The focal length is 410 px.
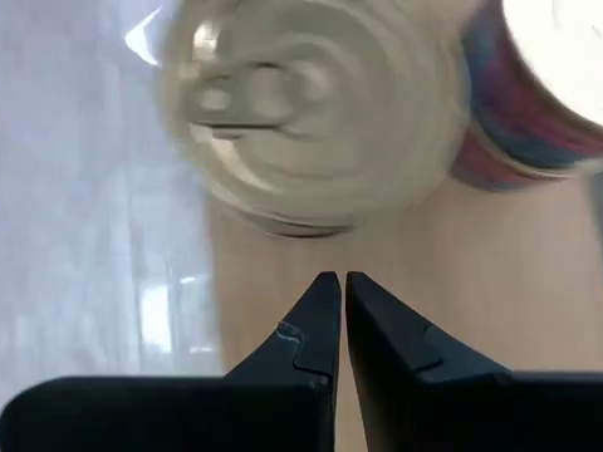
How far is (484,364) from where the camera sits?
0.196 ft

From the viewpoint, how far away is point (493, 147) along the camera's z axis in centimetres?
16.2

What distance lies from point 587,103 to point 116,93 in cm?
34.5

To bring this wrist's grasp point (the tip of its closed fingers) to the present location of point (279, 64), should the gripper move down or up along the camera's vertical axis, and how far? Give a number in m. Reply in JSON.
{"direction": "up", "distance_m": 0.064}

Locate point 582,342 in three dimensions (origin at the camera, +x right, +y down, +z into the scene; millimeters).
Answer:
(140, 58, 196)

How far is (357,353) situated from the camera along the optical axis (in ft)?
0.29

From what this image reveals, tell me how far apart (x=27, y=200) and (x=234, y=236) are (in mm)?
235

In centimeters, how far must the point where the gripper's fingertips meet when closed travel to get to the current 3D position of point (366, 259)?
8.9

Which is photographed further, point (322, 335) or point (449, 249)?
point (449, 249)

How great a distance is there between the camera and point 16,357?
12.29 inches

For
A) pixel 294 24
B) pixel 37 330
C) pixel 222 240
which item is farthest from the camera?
pixel 37 330

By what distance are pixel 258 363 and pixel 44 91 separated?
0.38 metres

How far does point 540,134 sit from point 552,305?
102mm

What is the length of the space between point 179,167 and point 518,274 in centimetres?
26.7

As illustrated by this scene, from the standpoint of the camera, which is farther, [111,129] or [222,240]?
[111,129]

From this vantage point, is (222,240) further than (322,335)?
Yes

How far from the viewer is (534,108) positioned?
0.432ft

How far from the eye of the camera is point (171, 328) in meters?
0.33

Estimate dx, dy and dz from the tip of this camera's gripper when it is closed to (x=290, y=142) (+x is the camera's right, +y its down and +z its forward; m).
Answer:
(-0.017, -0.041, 0.001)

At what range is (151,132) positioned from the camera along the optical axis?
0.35m

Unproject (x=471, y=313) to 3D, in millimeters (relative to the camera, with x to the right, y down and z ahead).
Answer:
(83, 43, 195)

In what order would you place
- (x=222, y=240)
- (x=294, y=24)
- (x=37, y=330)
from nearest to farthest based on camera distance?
(x=294, y=24)
(x=222, y=240)
(x=37, y=330)

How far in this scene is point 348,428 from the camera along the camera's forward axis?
183mm

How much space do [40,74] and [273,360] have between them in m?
0.39

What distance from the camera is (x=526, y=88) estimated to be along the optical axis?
12.8 cm

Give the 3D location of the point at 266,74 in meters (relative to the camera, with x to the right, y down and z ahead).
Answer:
(-0.009, -0.042, 0.113)

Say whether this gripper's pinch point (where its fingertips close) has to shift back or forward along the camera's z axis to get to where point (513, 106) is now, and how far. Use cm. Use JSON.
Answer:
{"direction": "forward", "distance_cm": 3.0}
